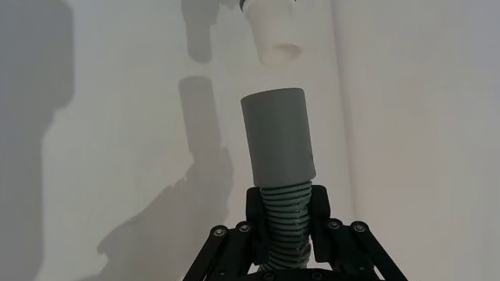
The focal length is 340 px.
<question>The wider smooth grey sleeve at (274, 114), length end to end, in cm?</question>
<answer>It's about 4.4 cm long.</answer>
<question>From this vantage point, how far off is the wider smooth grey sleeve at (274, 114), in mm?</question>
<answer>About 159 mm from the camera.</answer>
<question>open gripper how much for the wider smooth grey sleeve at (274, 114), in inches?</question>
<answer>roughly 1.2 in</answer>
